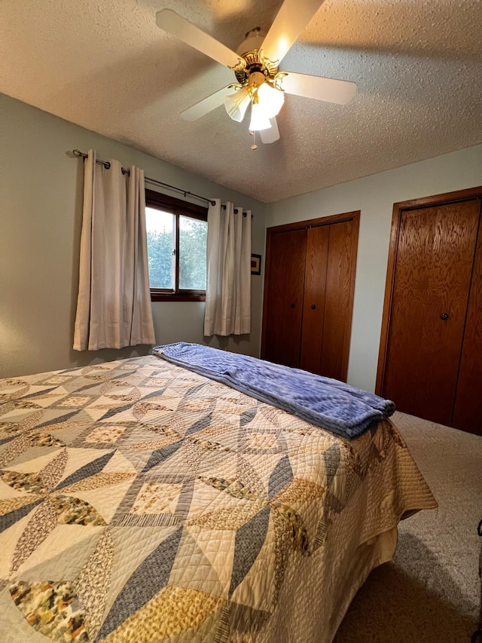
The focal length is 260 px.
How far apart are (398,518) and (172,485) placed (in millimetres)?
966

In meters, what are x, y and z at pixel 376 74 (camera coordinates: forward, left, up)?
(1.49, -0.78, 1.41)

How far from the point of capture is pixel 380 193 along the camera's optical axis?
267 centimetres

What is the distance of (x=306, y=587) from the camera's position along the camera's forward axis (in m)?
0.62

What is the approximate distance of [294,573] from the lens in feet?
1.91

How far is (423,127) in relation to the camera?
6.31 feet

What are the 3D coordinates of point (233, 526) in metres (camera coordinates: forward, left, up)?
(0.53, 0.02, -0.42)

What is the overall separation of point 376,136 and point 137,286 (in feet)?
7.84

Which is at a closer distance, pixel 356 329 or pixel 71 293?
pixel 71 293

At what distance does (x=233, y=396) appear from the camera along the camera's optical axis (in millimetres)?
1169

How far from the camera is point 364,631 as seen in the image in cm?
92

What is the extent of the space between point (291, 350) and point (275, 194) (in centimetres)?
205

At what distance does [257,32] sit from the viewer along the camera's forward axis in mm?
1262

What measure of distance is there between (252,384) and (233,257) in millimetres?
2305

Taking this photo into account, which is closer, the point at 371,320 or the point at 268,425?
the point at 268,425

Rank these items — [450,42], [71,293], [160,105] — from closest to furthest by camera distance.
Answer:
[450,42] → [160,105] → [71,293]

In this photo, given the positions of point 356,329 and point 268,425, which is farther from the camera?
point 356,329

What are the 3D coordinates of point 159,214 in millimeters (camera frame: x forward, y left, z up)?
(2734, 856, 1121)

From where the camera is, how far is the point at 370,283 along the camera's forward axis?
2.78 metres

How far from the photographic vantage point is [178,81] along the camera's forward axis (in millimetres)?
1608

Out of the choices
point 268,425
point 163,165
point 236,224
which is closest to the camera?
point 268,425

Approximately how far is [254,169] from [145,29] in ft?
5.00

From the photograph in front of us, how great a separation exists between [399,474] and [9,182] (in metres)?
2.91
